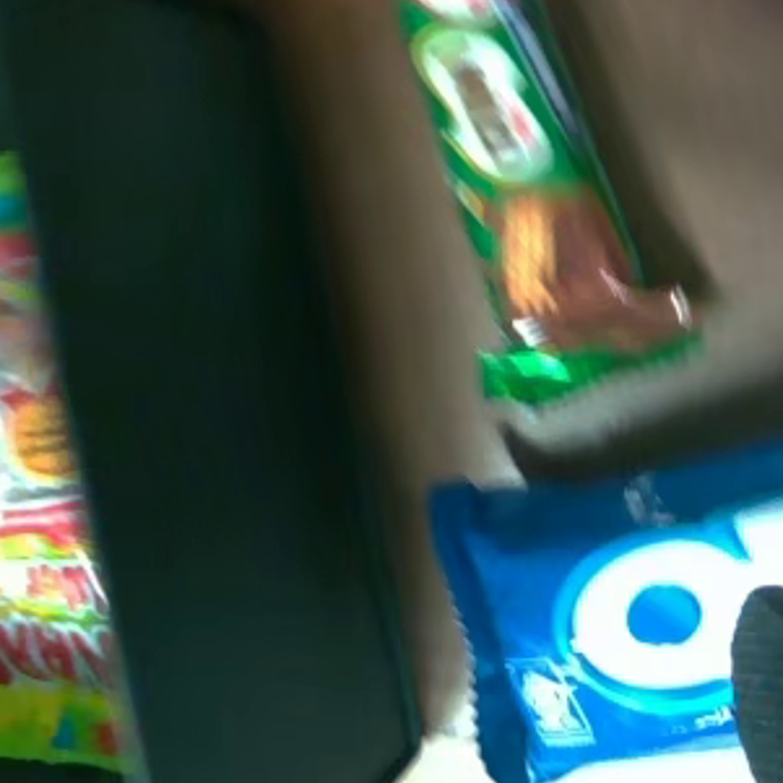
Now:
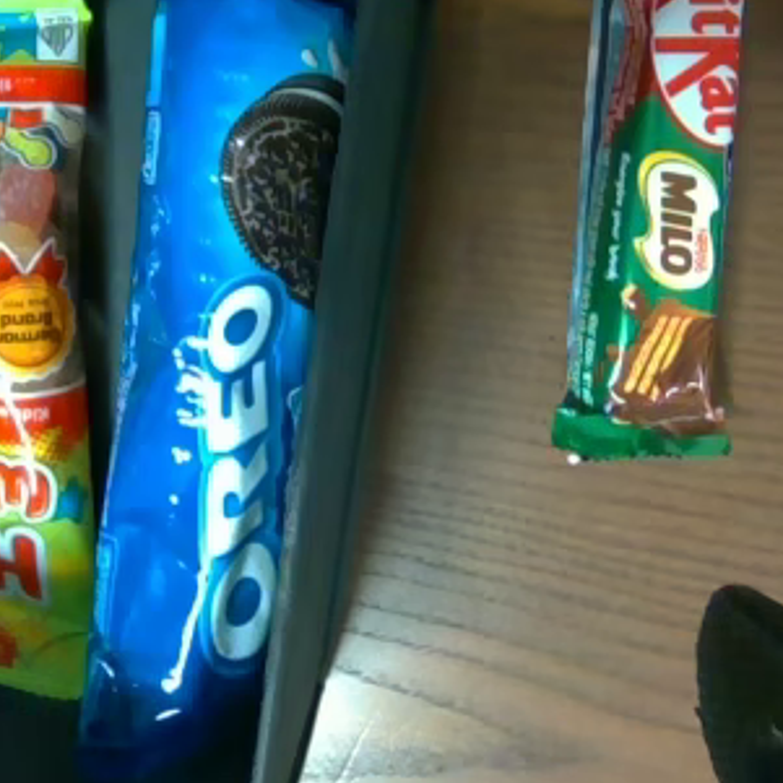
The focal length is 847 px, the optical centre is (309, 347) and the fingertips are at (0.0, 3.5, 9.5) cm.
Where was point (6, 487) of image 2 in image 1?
[77, 589]
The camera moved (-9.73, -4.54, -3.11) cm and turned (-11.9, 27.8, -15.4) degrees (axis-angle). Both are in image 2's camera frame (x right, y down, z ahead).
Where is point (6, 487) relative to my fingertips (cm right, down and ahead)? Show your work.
In image 1: (77, 589)
Lens distortion: small
With the camera's turn undone = (77, 589) rotated by (11.9, -27.8, 15.4) degrees = (-516, 297)
Disparity in x = -516 - 6 = -522 px
Pixels from centre = -516 - 309 = -825 px
Depth = (focal length · move right - pixels from centre · move ahead) / disparity = (847 · (-9.73) - (-825) · (-3.11)) / (-522) = (-8241.31 - 2565.75) / (-522) = -10807.06 / (-522) = 20.7 cm
Right of the camera = (x - centre x) · depth / focal length = (6 - 309) · 20.7 / 847 = -7.4 cm
Down from the camera = (y - centre y) · depth / focal length = (487 - 347) · 20.7 / 847 = 3.4 cm
Offset = (right, down, depth) - fingertips = (-7.4, 3.4, 20.7) - (0.0, 3.5, 9.5) = (-7.4, -0.1, 11.2) cm
Would the fingertips close on that exact spot? no
